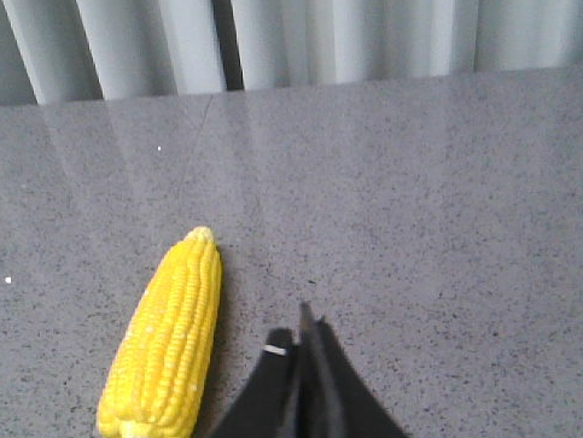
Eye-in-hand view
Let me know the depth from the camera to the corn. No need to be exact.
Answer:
322 millimetres
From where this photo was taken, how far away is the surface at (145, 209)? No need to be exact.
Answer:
521 millimetres
